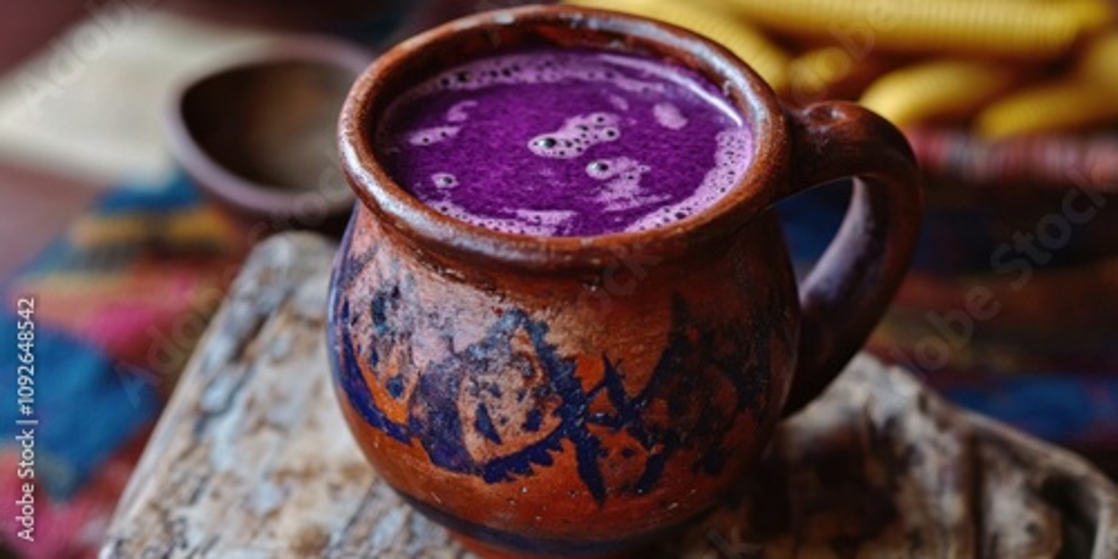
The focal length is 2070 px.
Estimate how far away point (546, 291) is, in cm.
38.4
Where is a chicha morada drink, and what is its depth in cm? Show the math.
Location: (564, 144)
Endpoints: (376, 139), (752, 144)
Apparent size = √((752 - 376)² + (144 - 139)²) = 376 px
Actual size ≈ 7.5 cm
Depth = focal length × actual size / apparent size = 2070 × 7.5 / 376 = 41.3 cm
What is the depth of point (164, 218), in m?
0.689
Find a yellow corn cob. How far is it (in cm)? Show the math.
Location: (938, 90)
Endpoints: (861, 103), (1018, 77)
Apparent size = √((1018 - 861)² + (103 - 77)²) = 159 px
Actual size ≈ 4.7 cm
Depth = focal length × actual size / apparent size = 2070 × 4.7 / 159 = 61.2 cm
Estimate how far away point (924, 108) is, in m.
0.609
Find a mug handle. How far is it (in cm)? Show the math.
Location: (857, 240)
Endpoints: (815, 396), (864, 110)
Apparent size = √((864 - 815)² + (396 - 110)²) = 290 px
Actual size ≈ 6.1 cm
Depth = focal length × actual size / apparent size = 2070 × 6.1 / 290 = 43.5 cm
